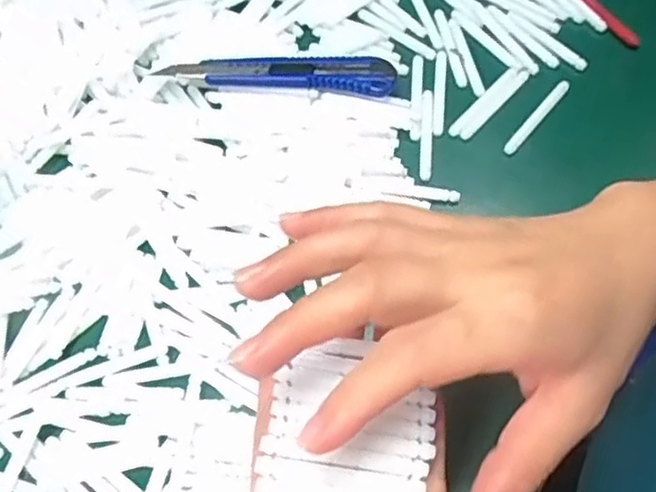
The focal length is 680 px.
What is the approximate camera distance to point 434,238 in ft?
0.793

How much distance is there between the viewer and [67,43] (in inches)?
16.75

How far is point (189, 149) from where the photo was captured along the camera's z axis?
39.3 centimetres

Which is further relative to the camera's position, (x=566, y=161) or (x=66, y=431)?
(x=566, y=161)

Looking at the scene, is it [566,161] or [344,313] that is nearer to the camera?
[344,313]

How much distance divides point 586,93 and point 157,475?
0.315m

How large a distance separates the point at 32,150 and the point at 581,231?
30.7cm

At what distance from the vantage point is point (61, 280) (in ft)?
1.197

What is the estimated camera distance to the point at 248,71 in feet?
1.314

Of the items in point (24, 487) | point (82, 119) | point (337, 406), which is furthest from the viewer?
point (82, 119)

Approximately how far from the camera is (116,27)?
0.430 metres

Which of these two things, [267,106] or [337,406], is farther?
[267,106]

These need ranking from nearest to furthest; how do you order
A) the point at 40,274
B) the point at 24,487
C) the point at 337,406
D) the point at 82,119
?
the point at 337,406, the point at 24,487, the point at 40,274, the point at 82,119

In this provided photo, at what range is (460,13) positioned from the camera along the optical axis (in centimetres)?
42.6

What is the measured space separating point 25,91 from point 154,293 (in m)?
0.163

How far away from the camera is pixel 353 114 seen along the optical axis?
397 mm

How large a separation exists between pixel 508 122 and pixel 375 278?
0.716ft

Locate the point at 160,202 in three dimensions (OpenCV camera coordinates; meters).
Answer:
(-0.093, -0.024, 0.380)

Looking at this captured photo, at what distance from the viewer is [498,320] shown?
0.701ft

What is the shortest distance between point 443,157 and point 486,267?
0.541ft

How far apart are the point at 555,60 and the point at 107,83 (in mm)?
269

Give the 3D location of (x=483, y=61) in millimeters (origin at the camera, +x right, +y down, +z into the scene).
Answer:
(94, -111, 412)

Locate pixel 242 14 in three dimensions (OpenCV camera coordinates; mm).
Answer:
(-55, -149, 440)
